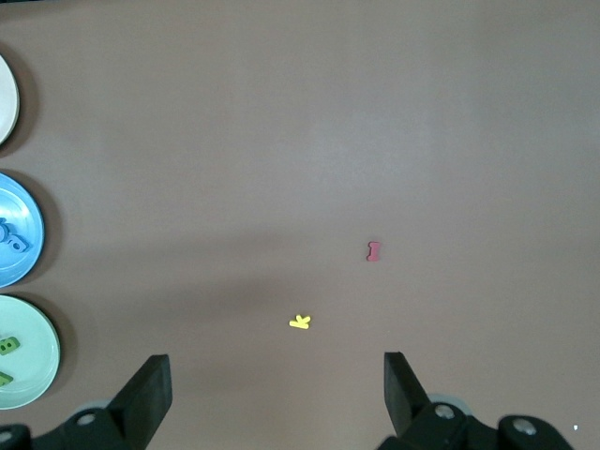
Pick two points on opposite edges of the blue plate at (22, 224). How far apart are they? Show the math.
Actual size ≈ 14.9 cm
Opposite edges: (22, 187), (22, 277)
Size in pixels = 277 - 187 = 90 px
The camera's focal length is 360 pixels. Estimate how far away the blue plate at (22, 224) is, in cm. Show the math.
Distance = focal length * actual size / size in pixels = 360 * 14.9 / 90 = 59.6 cm
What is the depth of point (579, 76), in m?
0.582
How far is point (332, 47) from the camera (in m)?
0.577
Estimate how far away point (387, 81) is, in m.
0.583
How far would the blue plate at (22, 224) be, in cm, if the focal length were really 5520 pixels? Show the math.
Distance = focal length * actual size / size in pixels = 5520 * 14.9 / 90 = 913.9 cm
